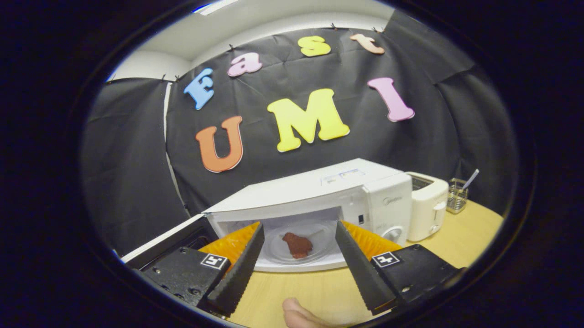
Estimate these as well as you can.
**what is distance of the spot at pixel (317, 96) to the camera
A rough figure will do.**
655 mm

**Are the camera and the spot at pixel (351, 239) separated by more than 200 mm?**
No

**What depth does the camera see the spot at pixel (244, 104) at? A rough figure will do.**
709 mm

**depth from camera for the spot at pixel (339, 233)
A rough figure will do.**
134 mm

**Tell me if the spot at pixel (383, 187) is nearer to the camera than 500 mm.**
Yes

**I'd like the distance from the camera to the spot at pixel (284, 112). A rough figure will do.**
690 mm

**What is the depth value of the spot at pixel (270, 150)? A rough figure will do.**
706 mm

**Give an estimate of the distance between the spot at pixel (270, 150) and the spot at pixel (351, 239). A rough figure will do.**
644 mm

